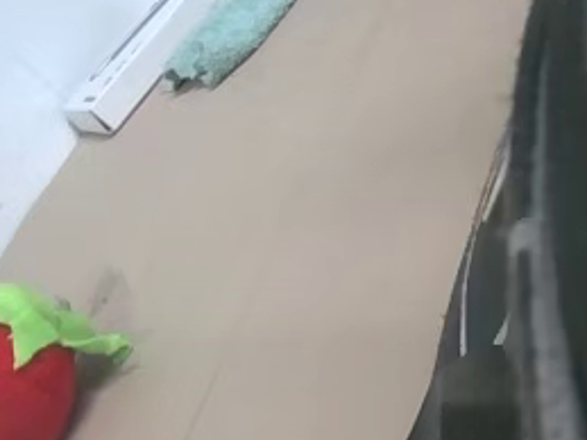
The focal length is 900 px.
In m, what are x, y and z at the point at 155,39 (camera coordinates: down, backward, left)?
(-0.128, -0.686, 0.096)

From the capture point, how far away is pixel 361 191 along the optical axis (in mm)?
316

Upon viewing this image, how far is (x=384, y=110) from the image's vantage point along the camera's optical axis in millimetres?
347

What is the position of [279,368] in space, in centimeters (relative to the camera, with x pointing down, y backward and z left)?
(4.6, -27.7, 0.4)

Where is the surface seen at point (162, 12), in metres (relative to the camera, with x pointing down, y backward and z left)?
(-0.153, -0.715, 0.095)

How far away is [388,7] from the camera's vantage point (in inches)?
16.63

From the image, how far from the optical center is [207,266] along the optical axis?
379mm

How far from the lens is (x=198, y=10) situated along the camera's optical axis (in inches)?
27.08

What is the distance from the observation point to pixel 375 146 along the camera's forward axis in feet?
1.09

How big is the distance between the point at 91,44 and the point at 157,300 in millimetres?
440

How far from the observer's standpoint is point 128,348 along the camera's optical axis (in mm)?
378

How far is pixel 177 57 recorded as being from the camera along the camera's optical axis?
1.937ft

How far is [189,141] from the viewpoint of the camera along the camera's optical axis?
52.0 cm

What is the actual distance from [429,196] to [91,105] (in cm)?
45.4

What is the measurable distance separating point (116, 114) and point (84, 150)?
0.175ft
